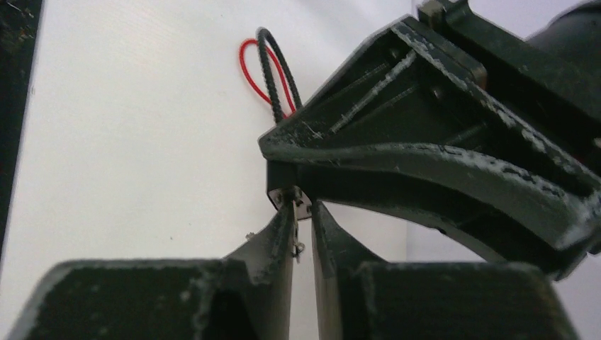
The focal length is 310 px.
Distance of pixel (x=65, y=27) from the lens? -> Approximately 24 cm
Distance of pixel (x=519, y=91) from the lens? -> Approximately 10 cm
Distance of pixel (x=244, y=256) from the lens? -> Approximately 8 cm
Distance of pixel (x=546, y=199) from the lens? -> Approximately 7 cm
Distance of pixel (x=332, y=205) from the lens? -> Approximately 50 cm
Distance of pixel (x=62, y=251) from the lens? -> Approximately 23 cm
